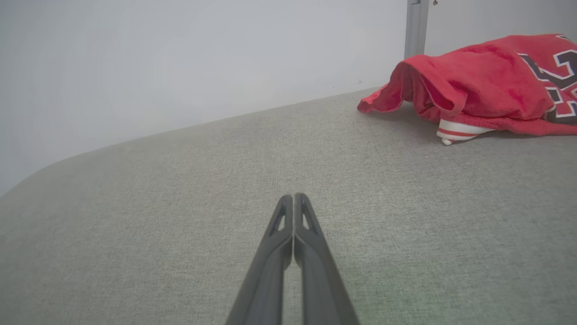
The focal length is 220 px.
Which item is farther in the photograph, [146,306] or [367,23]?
[367,23]

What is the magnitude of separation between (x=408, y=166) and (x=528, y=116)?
0.123 metres

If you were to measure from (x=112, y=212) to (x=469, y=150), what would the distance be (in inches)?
16.28

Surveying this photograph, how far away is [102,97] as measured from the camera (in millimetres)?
582

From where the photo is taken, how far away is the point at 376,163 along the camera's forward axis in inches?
8.82

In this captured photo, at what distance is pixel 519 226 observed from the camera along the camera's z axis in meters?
0.147

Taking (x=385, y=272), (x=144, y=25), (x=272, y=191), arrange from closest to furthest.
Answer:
(x=385, y=272) < (x=272, y=191) < (x=144, y=25)

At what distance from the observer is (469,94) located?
186mm

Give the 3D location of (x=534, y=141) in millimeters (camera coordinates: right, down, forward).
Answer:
(238, -20, 203)

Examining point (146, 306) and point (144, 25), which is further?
point (144, 25)

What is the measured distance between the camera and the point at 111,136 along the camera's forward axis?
64.8 cm

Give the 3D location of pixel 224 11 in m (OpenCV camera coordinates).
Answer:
(-0.140, -0.331, 0.478)

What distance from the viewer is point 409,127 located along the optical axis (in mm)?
259

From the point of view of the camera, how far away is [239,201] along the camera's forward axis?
230mm

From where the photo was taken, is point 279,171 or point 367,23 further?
point 367,23

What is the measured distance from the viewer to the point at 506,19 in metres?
0.522

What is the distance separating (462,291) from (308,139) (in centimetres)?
20.6

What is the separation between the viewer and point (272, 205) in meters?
0.216

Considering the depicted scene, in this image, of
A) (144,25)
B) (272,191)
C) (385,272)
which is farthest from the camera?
(144,25)

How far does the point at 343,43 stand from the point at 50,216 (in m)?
0.653

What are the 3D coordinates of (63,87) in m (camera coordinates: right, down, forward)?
(-0.583, -0.194, 0.546)

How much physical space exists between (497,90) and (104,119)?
836 millimetres

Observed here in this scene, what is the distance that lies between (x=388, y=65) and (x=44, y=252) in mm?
728
